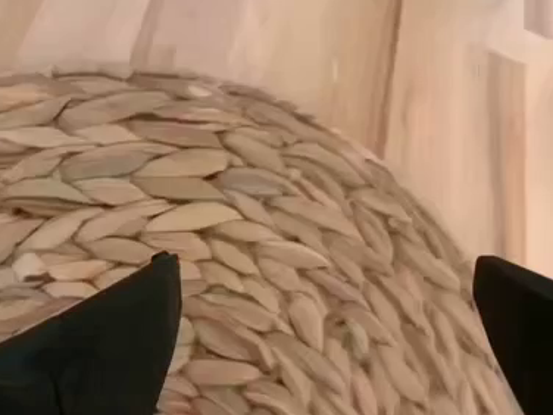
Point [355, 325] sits 21.2 centimeters from the camera.
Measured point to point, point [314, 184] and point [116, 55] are 11.1 centimeters apart.
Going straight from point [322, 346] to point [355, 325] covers 1.8 centimeters.
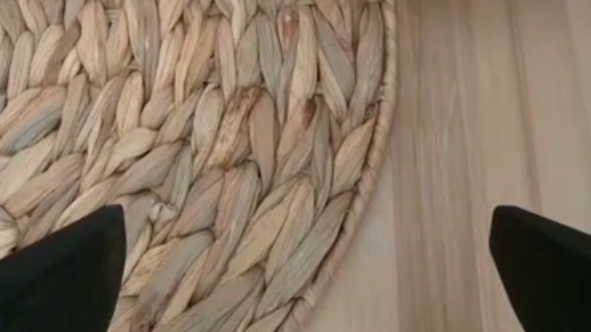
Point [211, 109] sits 19.4 centimeters from the camera.
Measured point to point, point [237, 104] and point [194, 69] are 2.4 centimeters apart.
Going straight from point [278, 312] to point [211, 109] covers 7.7 centimeters.
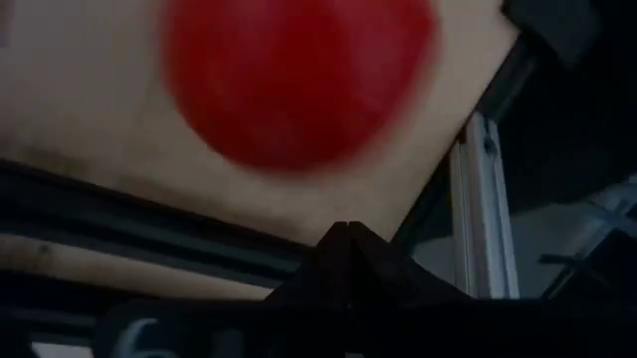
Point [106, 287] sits 17.3 centimeters from the camera.
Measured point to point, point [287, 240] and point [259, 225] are 2.0 centimeters apart.
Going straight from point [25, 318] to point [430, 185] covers 24.5 centimeters.
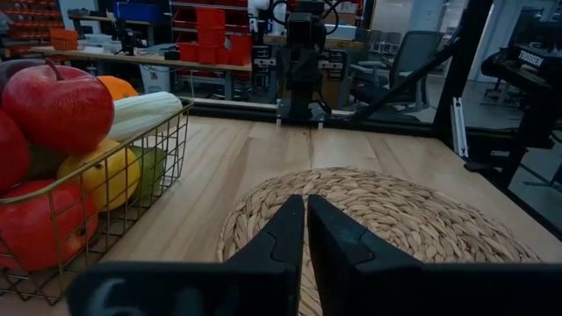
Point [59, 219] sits 22.4 centimeters from the camera.
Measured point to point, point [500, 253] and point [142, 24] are 516.2 centimeters apart.
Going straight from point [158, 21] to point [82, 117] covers 492.4 centimeters.
